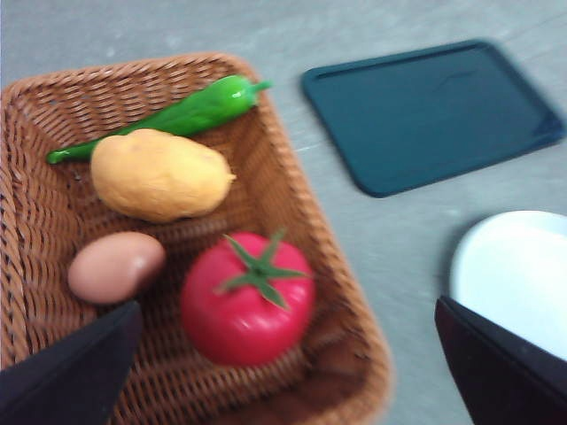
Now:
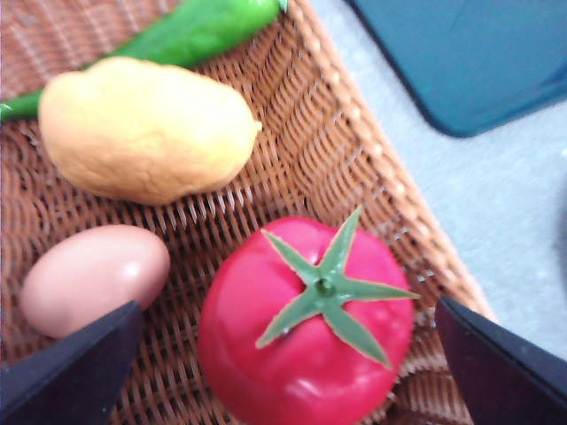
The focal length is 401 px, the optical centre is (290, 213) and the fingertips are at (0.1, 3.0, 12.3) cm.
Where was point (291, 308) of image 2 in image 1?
[238, 278]
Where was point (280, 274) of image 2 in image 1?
[233, 261]
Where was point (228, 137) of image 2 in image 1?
[210, 182]
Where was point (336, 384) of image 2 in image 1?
[260, 323]
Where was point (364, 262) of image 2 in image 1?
[285, 259]
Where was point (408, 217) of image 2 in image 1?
[321, 240]
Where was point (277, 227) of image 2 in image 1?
[236, 237]
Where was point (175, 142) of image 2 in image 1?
[177, 182]
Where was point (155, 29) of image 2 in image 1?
[168, 111]
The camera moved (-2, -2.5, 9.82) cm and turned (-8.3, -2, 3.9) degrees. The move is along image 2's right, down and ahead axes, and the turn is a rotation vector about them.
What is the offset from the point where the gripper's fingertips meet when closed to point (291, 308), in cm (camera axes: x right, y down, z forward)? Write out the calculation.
Match in image 1: (238, 278)
Lens distortion: small
Without the rotation = (238, 278) rotated by (8.3, 2, -3.9) degrees = (255, 222)
Disparity in y = 222 − 308 = -86 px
Pixels from centre = 222 − 213 = 9 px
Depth = (focal length × move down − pixels from centre × move ahead) ÷ disparity = (401 × (-2.5) − 9 × 9.82) ÷ (-86) = (-1002.5 − 88.38) ÷ (-86) = -1090.88 ÷ (-86) = 12.7 cm
Right of the camera = (x − centre x) × depth ÷ focal length = (291 − 290) × 12.7 ÷ 401 = 0.0 cm
Down from the camera = (y − centre y) × depth ÷ focal length = (308 − 213) × 12.7 ÷ 401 = 3.0 cm
From the fingertips = (right, down, depth) − fingertips = (0.0, 3.0, 12.7) − (0.1, 3.0, 12.3) = (-0.1, 0.0, 0.4) cm
Between the fingers? yes
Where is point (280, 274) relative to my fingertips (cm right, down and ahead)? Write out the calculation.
Match in image 1: (233, 261)
Lens distortion: small
Without the rotation = (233, 261) rotated by (8.3, 2, -3.9) degrees = (249, 206)
Disparity in y = 206 − 274 = -68 px
Pixels from centre = 206 − 213 = -7 px
Depth = (focal length × move down − pixels from centre × move ahead) ÷ disparity = (401 × (-2.5) − (-7) × 9.82) ÷ (-68) = (-1002.5 − (-68.74)) ÷ (-68) = -933.76 ÷ (-68) = 13.7 cm
Right of the camera = (x − centre x) × depth ÷ focal length = (280 − 290) × 13.7 ÷ 401 = -0.3 cm
Down from the camera = (y − centre y) × depth ÷ focal length = (274 − 213) × 13.7 ÷ 401 = 2.1 cm
From the fingertips = (right, down, depth) − fingertips = (-0.3, 2.1, 13.7) − (0.1, 3.0, 12.3) = (-0.4, -0.9, 1.4) cm
Between the fingers? no
